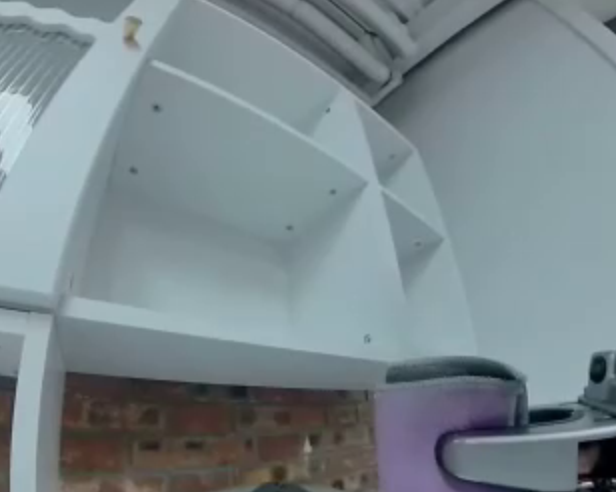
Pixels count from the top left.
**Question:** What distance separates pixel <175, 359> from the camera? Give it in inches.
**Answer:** about 10.9 inches

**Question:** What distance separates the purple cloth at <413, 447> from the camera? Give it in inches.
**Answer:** about 5.7 inches

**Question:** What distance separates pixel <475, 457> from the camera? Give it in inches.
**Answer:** about 5.0 inches

